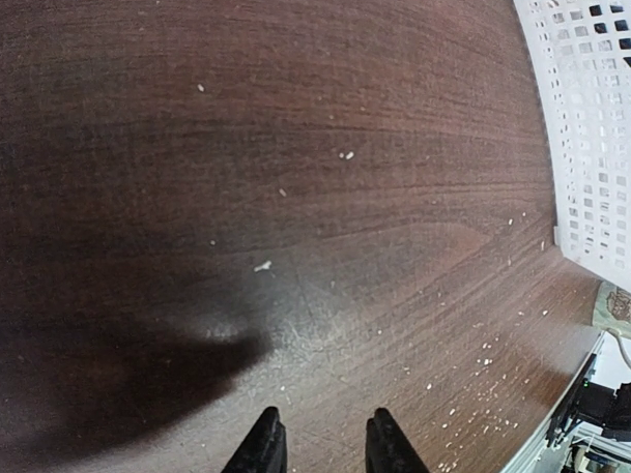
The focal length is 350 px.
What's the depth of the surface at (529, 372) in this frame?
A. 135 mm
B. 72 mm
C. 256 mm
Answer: C
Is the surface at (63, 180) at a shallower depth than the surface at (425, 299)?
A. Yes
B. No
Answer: A
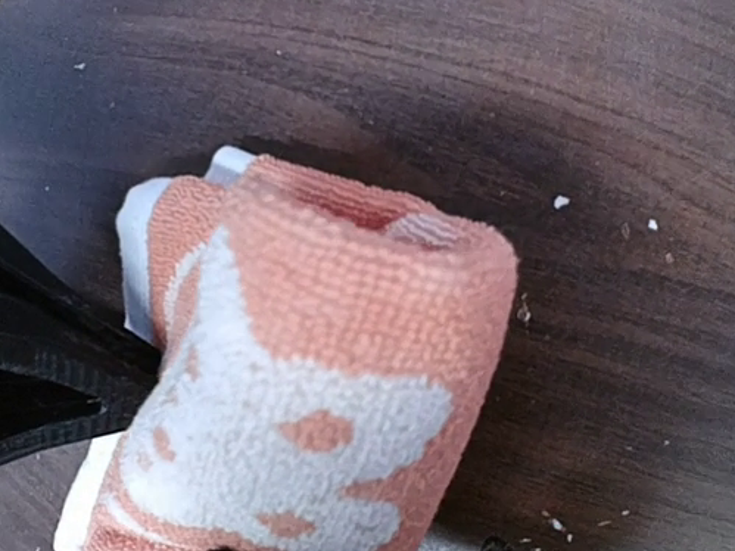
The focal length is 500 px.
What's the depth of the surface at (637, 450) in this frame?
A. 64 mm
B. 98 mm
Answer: B
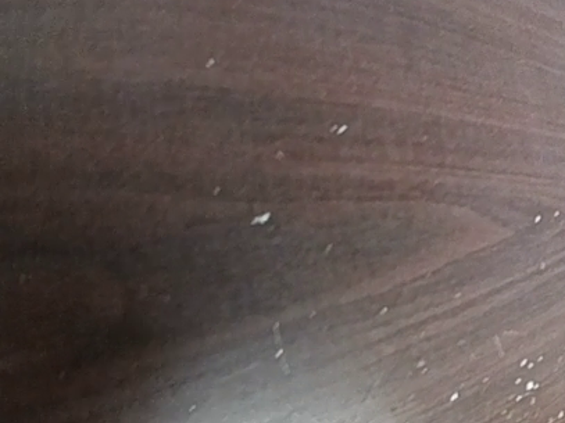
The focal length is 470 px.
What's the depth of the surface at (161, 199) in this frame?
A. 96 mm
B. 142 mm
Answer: B
